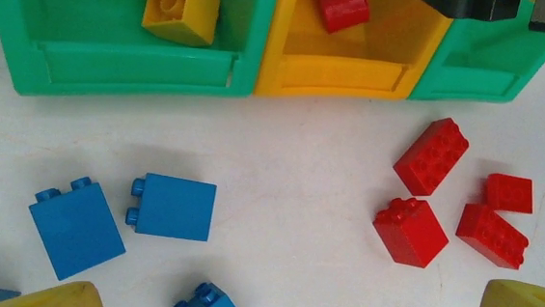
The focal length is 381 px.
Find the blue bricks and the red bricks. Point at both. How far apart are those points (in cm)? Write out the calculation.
Blue bricks: at (172, 206), depth ≈ 20.2 cm
Red bricks: at (411, 230), depth ≈ 26.8 cm
Gap across the image ≈ 15.2 cm
Depth gap = 26.8 − 20.2 = 6.6 cm
Distance = √(gap across the image² + depth gap²) = √(15.2² + 6.6²) = 16.6 cm
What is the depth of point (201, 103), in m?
0.246
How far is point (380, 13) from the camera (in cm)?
28.5
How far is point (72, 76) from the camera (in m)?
0.184
